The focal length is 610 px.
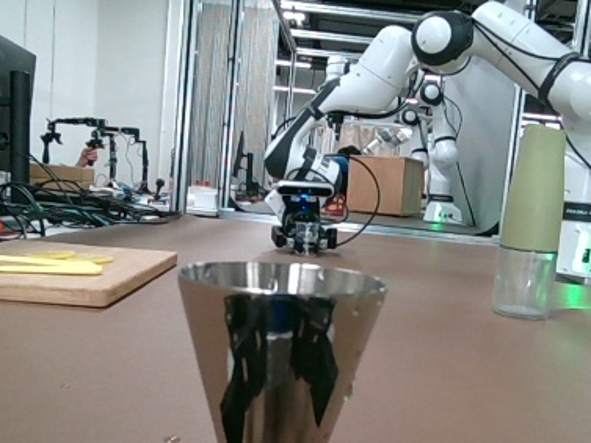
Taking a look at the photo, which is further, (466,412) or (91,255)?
(91,255)

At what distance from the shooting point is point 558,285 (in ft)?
3.490

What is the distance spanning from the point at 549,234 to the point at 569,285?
43.0cm

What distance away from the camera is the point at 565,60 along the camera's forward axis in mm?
1139

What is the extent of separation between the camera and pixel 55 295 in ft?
1.937

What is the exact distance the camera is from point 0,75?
147.4 centimetres

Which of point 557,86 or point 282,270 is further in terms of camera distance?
point 557,86

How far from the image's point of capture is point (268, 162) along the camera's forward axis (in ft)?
4.281

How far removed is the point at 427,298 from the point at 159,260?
1.189ft

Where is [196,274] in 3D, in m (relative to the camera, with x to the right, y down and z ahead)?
(-0.022, 0.012, 0.139)

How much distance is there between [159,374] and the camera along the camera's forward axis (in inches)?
16.08

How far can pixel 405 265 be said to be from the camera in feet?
3.829

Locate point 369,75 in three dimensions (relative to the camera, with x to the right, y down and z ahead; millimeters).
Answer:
(161, -314, 1339)

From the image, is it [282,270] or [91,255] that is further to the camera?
[91,255]

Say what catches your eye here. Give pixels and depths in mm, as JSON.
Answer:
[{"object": "jigger", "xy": [278, 387], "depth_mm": 120}]

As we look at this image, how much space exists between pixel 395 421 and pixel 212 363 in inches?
10.19

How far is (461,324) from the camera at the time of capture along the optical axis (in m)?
0.646

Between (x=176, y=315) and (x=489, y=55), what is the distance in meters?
0.939
